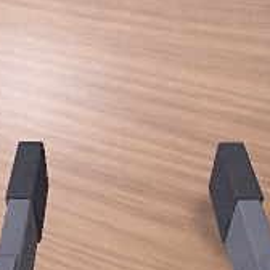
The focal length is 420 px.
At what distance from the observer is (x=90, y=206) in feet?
0.84

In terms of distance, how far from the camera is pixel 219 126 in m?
0.24

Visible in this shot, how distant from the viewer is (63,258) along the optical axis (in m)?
0.26

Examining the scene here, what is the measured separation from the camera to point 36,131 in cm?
26.7

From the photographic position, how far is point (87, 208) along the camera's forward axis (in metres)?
0.26

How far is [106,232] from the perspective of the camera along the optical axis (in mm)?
254

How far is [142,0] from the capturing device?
0.25 m
